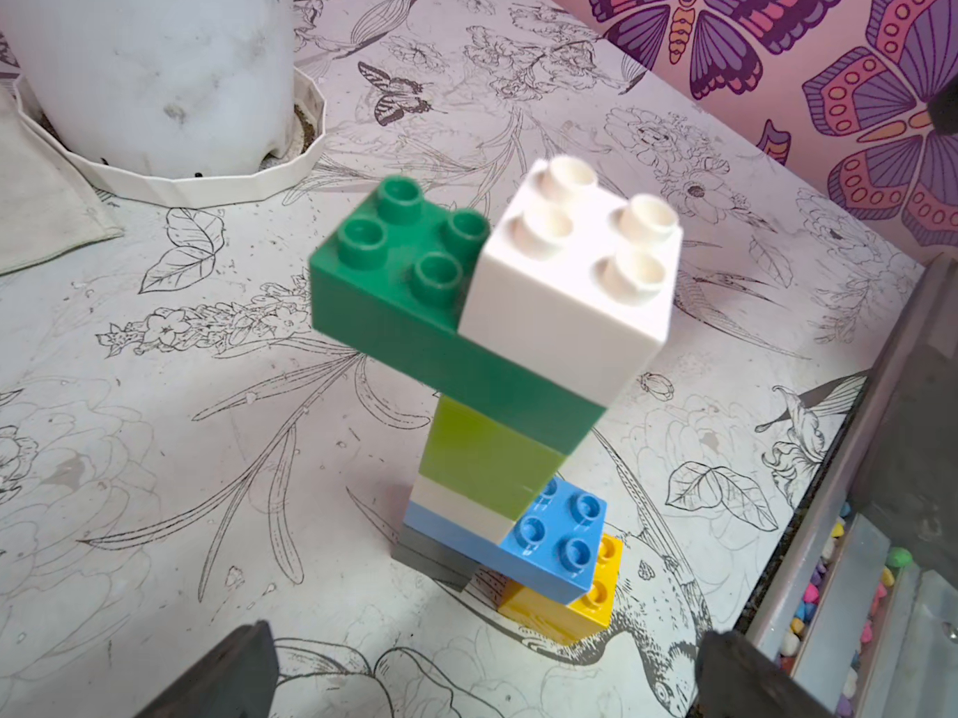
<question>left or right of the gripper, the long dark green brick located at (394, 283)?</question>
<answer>Should be left.</answer>
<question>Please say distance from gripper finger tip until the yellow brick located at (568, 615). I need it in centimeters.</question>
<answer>Around 8.3 centimeters, I'd say.</answer>
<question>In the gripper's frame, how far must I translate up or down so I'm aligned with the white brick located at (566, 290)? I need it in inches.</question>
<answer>In gripper coordinates, the vertical correction needed to align with the white brick located at (566, 290) is 2.7 inches up.</answer>
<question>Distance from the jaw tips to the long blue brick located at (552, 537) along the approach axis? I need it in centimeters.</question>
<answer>5.6 centimeters ahead.</answer>
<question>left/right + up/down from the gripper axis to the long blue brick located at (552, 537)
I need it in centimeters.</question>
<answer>The sideways and vertical offset from the gripper's axis to the long blue brick located at (552, 537) is 2.0 centimeters right and 2.3 centimeters down.</answer>
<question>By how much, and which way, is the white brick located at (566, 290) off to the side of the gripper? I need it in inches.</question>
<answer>That's 0.5 inches right.</answer>
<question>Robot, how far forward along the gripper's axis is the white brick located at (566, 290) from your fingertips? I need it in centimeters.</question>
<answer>The white brick located at (566, 290) is 1.0 centimeters ahead.</answer>
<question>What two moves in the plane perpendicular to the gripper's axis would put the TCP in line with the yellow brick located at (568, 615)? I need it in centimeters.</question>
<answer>The alignment correction needed for the yellow brick located at (568, 615) in the gripper's frame is 2.8 centimeters right and 5.6 centimeters down.</answer>
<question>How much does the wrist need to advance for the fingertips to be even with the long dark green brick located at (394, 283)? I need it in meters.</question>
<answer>0.026 meters ahead.</answer>
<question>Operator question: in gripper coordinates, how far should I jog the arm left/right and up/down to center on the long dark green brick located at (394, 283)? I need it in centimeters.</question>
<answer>The sideways and vertical offset from the gripper's axis to the long dark green brick located at (394, 283) is 1.8 centimeters left and 6.5 centimeters up.</answer>
